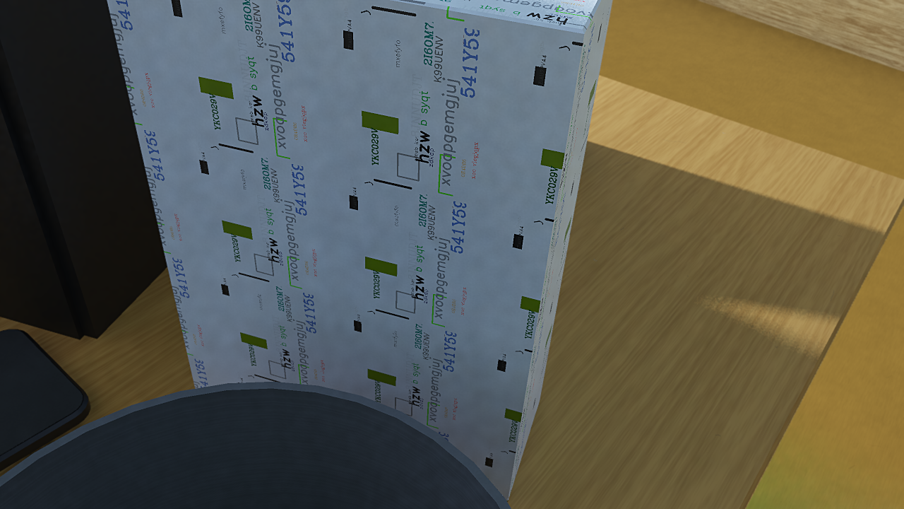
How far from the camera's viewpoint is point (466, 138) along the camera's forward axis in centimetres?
23.3

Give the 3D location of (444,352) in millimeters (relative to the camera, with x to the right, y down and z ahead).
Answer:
(-3, 37, 291)

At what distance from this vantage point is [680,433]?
0.368 meters

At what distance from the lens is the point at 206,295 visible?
31.6cm

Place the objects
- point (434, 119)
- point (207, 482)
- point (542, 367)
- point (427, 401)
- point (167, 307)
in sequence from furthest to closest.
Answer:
point (167, 307), point (542, 367), point (427, 401), point (207, 482), point (434, 119)

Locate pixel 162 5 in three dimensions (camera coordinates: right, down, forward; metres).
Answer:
(-0.090, -0.077, 0.240)

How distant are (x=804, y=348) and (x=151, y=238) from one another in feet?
1.177

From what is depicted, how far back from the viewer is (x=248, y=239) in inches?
11.36

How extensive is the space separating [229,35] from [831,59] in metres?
3.064

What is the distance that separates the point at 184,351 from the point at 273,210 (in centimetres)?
15.2

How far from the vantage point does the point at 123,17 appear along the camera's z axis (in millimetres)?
247

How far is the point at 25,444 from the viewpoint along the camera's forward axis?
33.5cm

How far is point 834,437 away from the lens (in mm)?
1449

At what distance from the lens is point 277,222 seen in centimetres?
27.9

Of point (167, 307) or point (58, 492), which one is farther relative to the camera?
point (167, 307)

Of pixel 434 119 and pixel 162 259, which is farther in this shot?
pixel 162 259

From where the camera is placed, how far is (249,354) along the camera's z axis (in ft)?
1.081

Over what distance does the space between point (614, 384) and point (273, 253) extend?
0.628ft

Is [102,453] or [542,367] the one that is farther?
[542,367]

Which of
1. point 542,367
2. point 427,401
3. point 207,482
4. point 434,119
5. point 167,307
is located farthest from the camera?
point 167,307

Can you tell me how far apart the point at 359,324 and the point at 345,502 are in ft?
0.215

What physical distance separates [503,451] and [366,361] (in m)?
0.066

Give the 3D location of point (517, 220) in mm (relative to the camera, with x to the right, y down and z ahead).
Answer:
(21, -11, 245)
